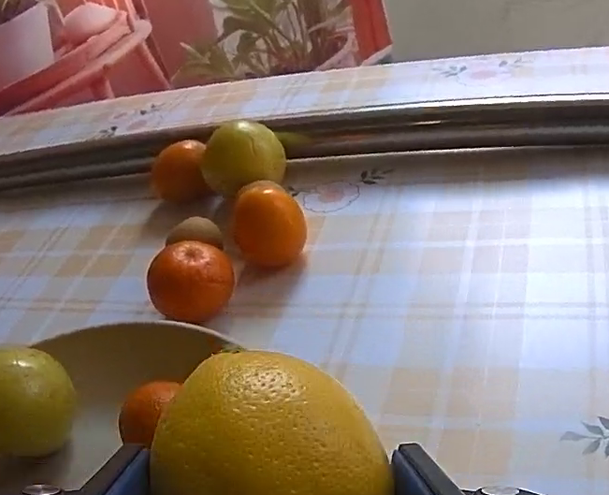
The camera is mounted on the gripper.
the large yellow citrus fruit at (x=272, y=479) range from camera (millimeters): 115
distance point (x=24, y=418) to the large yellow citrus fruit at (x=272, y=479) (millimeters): 164
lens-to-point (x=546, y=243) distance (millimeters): 303
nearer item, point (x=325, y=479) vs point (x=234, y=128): point (x=325, y=479)
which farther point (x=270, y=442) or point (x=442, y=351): point (x=442, y=351)
